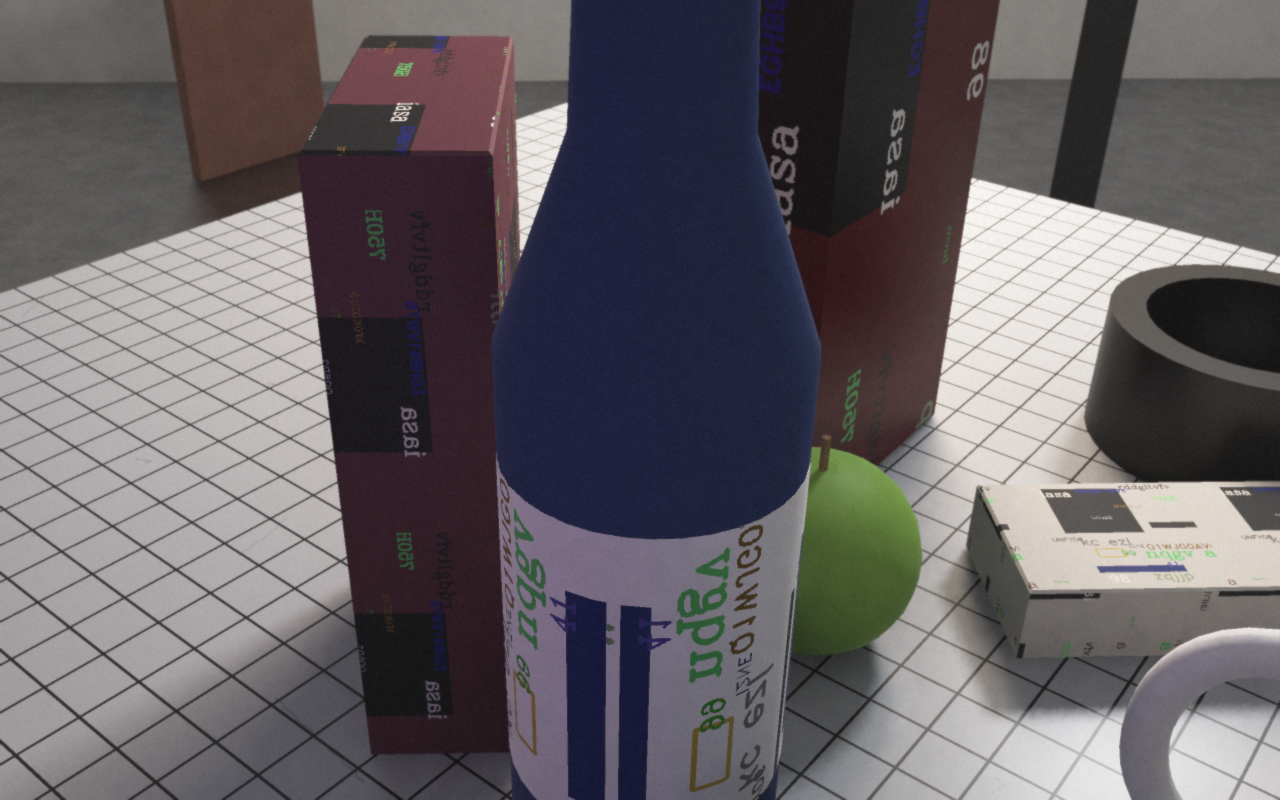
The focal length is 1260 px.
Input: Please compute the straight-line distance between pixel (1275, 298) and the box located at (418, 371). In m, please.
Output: 0.354
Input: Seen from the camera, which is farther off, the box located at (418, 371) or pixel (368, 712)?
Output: pixel (368, 712)
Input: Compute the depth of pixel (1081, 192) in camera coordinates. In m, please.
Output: 2.523
